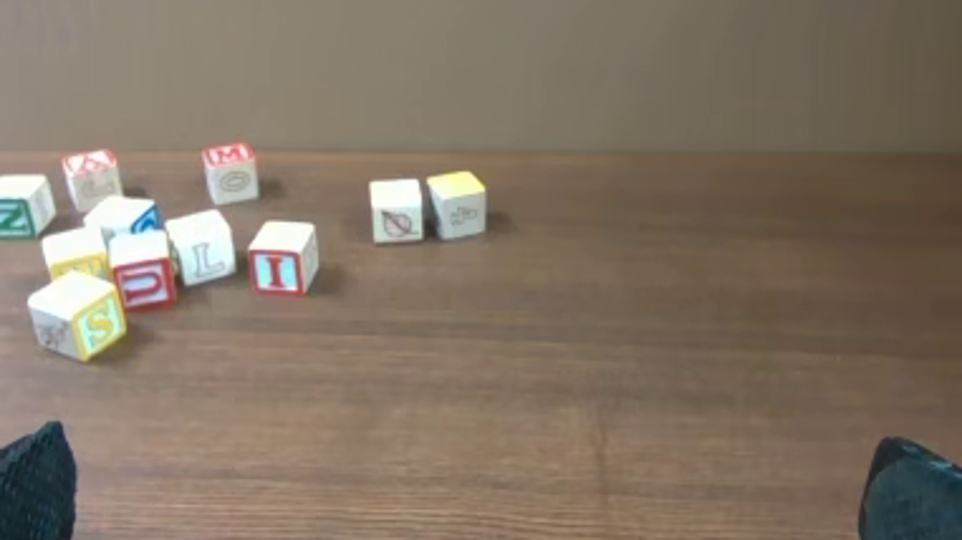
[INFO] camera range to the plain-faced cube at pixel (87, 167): 0.540 meters.
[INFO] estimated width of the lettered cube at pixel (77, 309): 0.046 meters.
